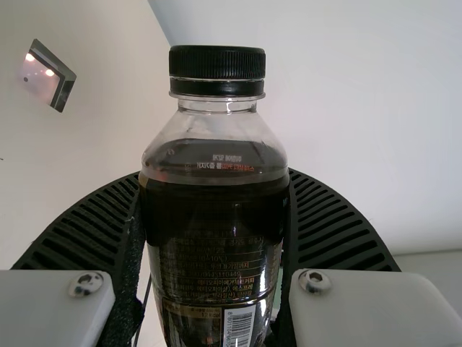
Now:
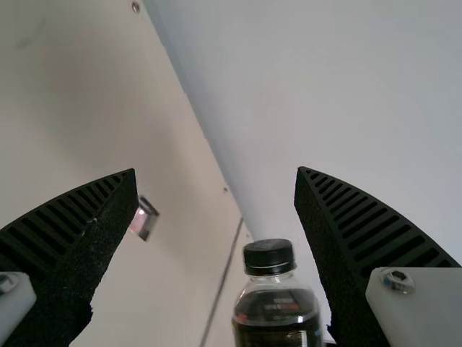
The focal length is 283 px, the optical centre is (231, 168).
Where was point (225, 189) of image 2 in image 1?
hidden
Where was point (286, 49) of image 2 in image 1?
out of view
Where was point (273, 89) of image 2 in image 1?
out of view
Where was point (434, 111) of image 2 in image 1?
out of view
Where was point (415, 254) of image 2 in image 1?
on the gripper
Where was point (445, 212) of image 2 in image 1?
[430, 76]
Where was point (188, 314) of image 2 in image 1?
hidden
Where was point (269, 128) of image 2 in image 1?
out of view
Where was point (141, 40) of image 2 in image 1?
out of view
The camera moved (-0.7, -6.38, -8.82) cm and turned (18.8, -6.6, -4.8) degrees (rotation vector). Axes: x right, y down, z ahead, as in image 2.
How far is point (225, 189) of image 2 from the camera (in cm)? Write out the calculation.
Same point in image 1: hidden, so can't triangulate
Depth by eye: about 75.9 cm
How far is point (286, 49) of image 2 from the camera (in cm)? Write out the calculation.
Same point in image 1: out of view, so can't triangulate
Depth by eye: about 45.4 cm
